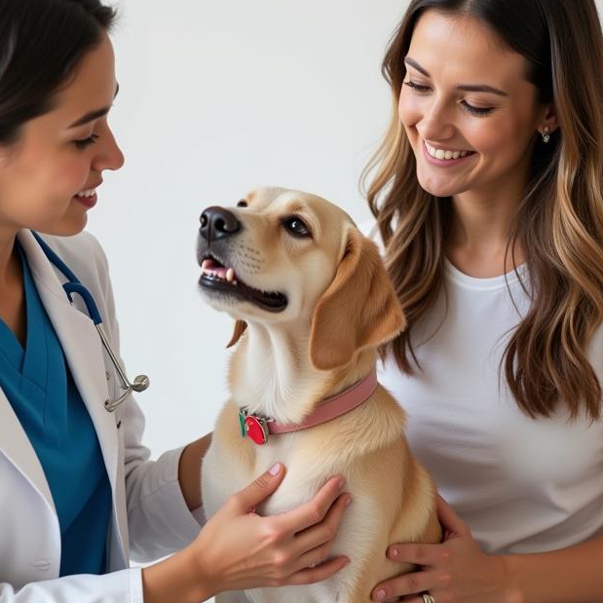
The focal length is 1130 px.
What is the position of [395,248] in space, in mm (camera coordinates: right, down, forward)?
(151, -85, 1846)

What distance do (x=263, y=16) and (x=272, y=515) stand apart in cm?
201

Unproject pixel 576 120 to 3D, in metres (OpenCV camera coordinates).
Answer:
(0.40, -0.27, 1.68)

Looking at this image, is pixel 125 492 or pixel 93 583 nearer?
pixel 93 583

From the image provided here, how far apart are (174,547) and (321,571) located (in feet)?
1.24

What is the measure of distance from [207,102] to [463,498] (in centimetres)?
174

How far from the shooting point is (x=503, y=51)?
165 cm

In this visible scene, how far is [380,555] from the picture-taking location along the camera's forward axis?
1.50m

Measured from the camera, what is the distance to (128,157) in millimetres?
3218

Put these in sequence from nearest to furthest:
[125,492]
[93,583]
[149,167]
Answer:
1. [93,583]
2. [125,492]
3. [149,167]

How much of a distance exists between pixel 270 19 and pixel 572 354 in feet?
5.89

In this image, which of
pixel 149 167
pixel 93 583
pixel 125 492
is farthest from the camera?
pixel 149 167

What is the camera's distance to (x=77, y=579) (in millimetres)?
1327

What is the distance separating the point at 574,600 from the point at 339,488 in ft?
1.36

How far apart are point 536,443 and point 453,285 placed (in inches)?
10.9

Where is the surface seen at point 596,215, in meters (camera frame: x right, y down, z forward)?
(0.43, -0.13, 1.68)

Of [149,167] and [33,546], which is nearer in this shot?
[33,546]

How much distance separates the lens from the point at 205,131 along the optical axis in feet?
10.5

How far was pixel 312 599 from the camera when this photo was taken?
5.03 feet

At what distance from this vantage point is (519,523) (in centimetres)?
174

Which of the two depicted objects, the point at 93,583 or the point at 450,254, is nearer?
the point at 93,583

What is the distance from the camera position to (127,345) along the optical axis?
3259 millimetres

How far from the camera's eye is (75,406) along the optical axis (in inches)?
60.2
